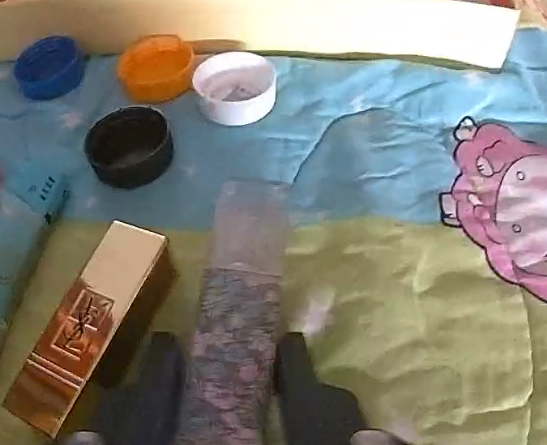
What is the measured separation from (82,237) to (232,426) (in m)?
0.08

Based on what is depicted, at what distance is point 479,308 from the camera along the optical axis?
135mm

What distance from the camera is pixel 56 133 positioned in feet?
0.59

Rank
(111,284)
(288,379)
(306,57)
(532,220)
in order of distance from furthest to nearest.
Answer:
(306,57)
(532,220)
(111,284)
(288,379)

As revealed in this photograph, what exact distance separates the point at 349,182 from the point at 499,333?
67 millimetres

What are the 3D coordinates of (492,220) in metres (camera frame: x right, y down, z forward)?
(0.072, -0.001, 0.153)

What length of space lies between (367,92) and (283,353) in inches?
4.47

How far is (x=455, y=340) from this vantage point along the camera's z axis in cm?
12.9

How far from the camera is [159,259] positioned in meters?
0.13

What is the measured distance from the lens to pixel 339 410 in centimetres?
9.3

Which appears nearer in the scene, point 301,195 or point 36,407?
point 36,407

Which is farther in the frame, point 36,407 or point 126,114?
point 126,114

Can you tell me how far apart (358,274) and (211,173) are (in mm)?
59

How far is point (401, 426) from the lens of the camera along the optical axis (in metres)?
0.12

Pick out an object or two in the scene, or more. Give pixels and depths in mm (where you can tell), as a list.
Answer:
- gold box (96, 320): 116 mm
- long clear packet (237, 335)
- table cover (443, 311): 134 mm
- tray (209, 19): 190 mm

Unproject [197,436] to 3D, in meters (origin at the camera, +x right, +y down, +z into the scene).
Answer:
(-0.016, 0.047, 0.103)

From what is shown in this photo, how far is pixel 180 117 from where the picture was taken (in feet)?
0.59

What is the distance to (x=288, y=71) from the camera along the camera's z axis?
0.19 m
